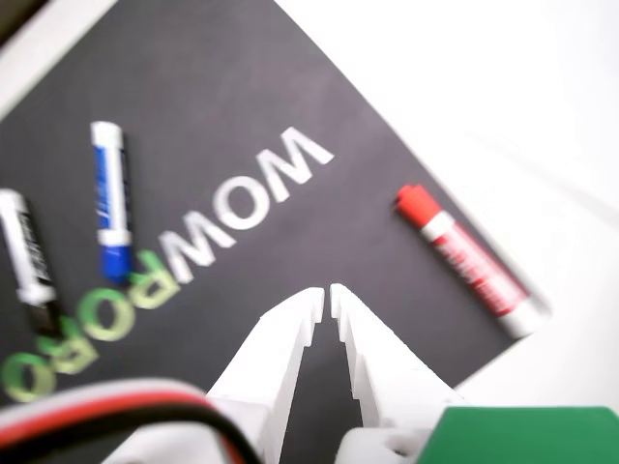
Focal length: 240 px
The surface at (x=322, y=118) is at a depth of 18.5 centimeters.
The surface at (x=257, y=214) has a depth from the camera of 18.5 centimeters.
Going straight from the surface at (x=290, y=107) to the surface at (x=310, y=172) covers 5.5 centimeters.
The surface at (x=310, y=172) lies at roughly 18.3 centimeters from the camera.
